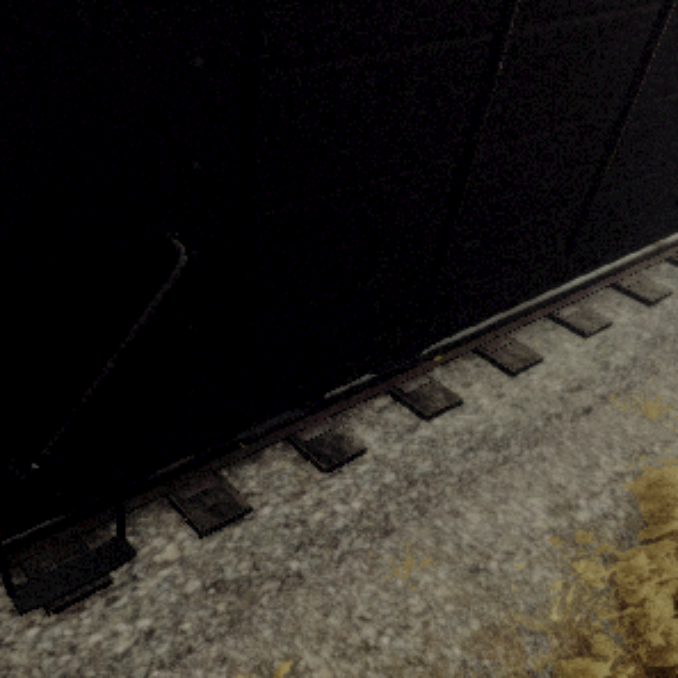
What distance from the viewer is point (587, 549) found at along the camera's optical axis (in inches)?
201

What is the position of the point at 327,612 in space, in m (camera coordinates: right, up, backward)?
(-0.08, -1.67, -4.25)

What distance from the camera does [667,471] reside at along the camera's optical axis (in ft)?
17.8

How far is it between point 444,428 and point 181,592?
2456 millimetres

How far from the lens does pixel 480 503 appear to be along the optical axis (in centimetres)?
526

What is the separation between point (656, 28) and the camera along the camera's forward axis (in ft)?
14.2

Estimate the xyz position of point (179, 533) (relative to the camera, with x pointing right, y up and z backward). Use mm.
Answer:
(-1016, -1241, -4376)

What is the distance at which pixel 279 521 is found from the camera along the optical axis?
460 centimetres

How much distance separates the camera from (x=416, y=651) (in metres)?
4.15

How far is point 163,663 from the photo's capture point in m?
3.75

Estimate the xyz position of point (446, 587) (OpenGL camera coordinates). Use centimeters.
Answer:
(65, -159, -457)

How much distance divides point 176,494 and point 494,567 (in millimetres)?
2112

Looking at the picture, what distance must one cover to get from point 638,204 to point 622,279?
2.62 m

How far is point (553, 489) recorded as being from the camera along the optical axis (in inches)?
216

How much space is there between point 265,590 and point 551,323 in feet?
13.3

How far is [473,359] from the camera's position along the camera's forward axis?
255 inches
